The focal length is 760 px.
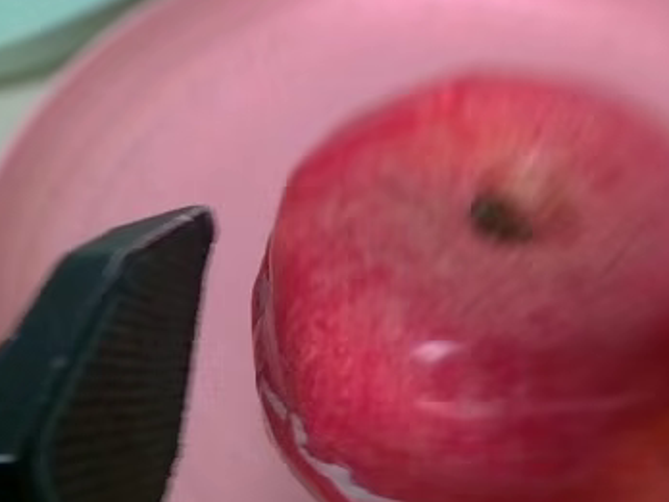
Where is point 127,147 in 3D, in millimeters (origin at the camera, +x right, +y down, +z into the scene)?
(-51, -26, 191)

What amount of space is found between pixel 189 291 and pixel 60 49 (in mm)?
147

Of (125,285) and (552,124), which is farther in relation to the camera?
(552,124)

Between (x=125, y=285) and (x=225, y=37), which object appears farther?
(x=225, y=37)

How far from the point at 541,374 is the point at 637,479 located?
0.064 ft

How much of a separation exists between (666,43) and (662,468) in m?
0.127

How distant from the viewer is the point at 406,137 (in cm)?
10.5

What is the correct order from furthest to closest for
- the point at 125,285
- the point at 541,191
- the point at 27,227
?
1. the point at 27,227
2. the point at 541,191
3. the point at 125,285

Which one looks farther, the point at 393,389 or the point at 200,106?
the point at 200,106

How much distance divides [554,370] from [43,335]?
0.178 feet

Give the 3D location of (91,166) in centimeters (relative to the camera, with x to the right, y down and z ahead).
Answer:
(-5.8, -2.1, 18.7)

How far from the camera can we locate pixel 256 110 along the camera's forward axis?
0.195 m

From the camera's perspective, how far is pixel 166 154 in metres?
0.190

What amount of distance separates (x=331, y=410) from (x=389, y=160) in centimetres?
3.4

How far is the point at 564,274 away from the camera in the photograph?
0.092 metres

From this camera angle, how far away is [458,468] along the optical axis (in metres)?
0.088

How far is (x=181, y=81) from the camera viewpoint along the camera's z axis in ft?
0.655

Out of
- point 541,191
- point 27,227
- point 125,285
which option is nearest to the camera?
point 125,285

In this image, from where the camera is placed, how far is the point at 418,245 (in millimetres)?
94

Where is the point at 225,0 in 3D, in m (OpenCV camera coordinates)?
(-0.030, -0.069, 0.207)

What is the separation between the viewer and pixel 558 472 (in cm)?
8.9

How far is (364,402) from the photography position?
3.71 inches
